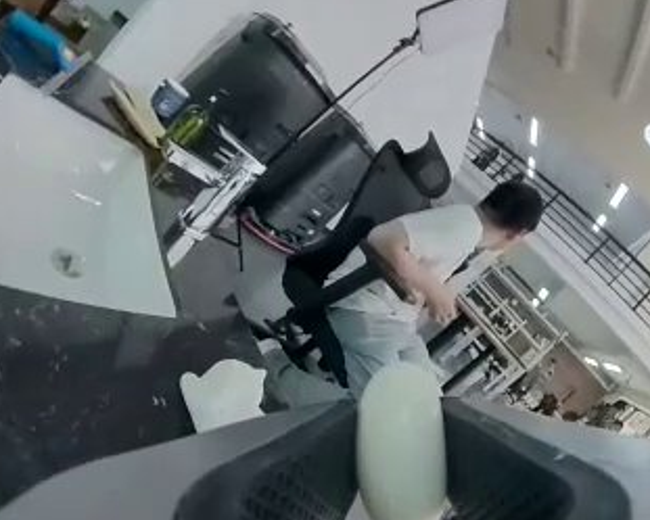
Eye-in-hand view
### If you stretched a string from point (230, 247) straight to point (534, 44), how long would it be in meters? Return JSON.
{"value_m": 7.33}

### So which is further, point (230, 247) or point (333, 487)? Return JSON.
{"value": "point (230, 247)"}

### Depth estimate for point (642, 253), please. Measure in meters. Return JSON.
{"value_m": 3.94}

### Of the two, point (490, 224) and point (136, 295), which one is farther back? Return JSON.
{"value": "point (490, 224)"}

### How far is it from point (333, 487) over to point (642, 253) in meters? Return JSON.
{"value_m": 6.86}

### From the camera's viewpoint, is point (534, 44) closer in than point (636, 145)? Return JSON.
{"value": false}

